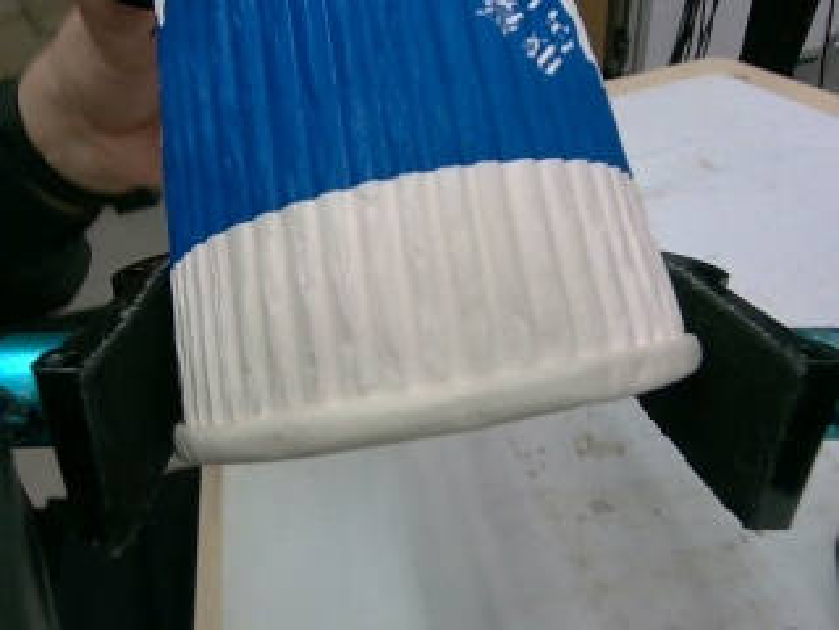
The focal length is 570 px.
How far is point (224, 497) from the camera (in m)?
0.272
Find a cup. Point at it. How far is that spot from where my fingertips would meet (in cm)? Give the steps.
Where the fingertips would meet: at (411, 347), depth ≈ 11.2 cm
Cup: at (402, 248), depth ≈ 6.7 cm
Ahead = object depth − fingertip depth = 6.7 − 11.2 = -4.5 cm
Right of the fingertips ≈ -0.5 cm
Down from the fingertips ≈ -1.4 cm
Distance = √(ahead² + right² + down²) = √((-4.5)² + (-0.5)² + (-1.4)²) = 4.7 cm
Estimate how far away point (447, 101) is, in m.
0.071
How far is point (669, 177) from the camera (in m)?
0.433
